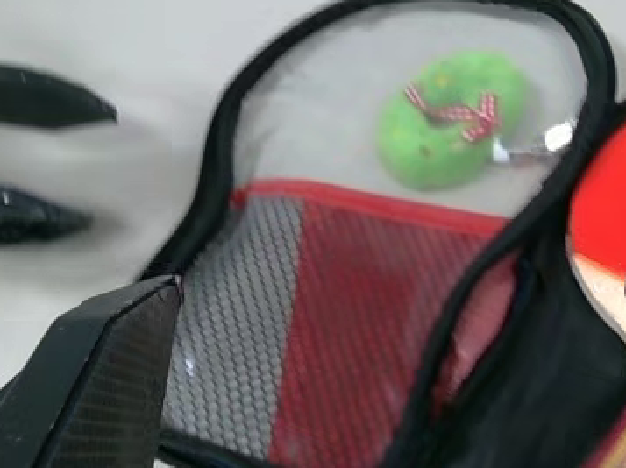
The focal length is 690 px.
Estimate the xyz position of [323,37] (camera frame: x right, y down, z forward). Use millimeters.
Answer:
(6, -104, 368)

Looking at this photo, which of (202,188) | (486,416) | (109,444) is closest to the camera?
(109,444)

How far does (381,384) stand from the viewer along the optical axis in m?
0.233

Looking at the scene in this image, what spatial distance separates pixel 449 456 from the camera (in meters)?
0.207

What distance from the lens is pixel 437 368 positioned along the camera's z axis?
0.229 meters

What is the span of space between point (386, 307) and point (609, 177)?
0.325 ft

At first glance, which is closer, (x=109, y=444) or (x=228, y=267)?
(x=109, y=444)

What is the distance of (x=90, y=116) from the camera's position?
28.8 centimetres

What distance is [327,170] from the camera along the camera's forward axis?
0.307m

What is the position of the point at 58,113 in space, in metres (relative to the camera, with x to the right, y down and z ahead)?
(-0.105, -0.050, 0.287)

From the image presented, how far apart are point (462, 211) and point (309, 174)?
0.073m

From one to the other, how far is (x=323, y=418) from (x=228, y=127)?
15.3cm

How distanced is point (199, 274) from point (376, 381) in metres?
0.084

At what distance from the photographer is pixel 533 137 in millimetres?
294

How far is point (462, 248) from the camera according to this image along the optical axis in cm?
25.9

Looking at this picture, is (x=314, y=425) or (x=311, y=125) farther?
(x=311, y=125)

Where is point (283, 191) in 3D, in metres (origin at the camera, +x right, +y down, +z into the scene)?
(-0.012, -0.018, 0.291)

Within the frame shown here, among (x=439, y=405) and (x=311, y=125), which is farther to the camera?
(x=311, y=125)

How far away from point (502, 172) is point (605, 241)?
5.5 cm

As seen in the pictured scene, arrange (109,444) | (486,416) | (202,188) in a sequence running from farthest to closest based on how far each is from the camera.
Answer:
(202,188), (486,416), (109,444)

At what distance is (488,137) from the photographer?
297 mm

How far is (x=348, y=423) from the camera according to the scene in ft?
0.741
